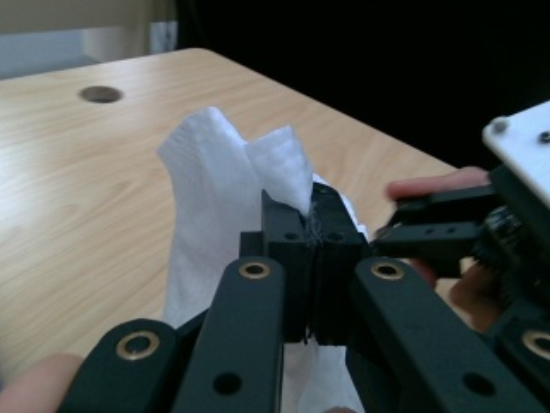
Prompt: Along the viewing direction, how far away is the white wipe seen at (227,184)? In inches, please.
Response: I'd say 5.1 inches.

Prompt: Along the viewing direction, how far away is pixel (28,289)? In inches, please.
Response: I'd say 8.9 inches.

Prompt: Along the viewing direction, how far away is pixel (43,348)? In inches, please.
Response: I'd say 7.9 inches.

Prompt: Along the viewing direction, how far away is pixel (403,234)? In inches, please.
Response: I'd say 7.8 inches.

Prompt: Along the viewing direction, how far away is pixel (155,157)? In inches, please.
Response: I'd say 14.2 inches.

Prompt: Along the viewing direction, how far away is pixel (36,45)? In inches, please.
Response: I'd say 63.7 inches.

